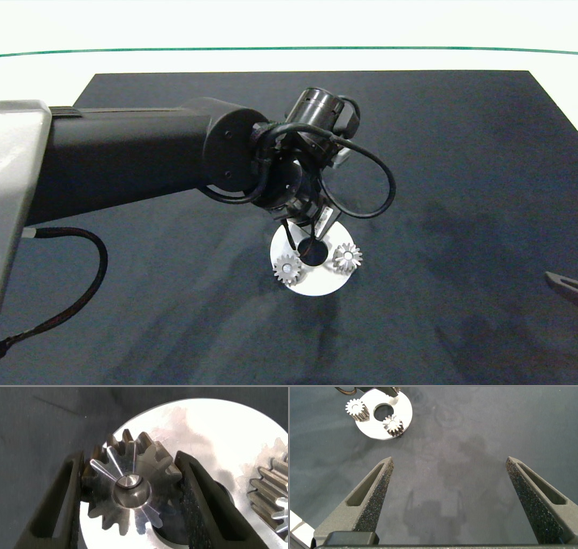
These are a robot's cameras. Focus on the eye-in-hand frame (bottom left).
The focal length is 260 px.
Prompt: how far away is the white disc at column 203, row 427 from the camera in this shot
Round it.
Response: Roughly 0.15 m

Prompt: Can you tell if the planetary gear at column 129, row 487 is more than 0.065 m away from the camera?
Response: Yes

Prompt: I need to know which of the spot at pixel column 112, row 543 and the spot at pixel column 78, row 488 is farther from the camera.
Response: The spot at pixel column 112, row 543

Prompt: which of the spot at pixel column 244, row 514 and the spot at pixel column 136, row 420 does the camera see from farther away
Response: The spot at pixel column 244, row 514

Prompt: i need the depth for the spot at pixel column 272, row 410
Round it.
Response: Roughly 0.16 m

Prompt: The spot at pixel column 128, row 451 and the spot at pixel column 118, row 435: how much farther off is the second one? Round it.
Response: Roughly 0.03 m

Prompt: Find the real distance, not the image one, between the planetary gear at column 129, row 487 and the white disc at column 203, row 427. Round it.
Response: Roughly 0.06 m

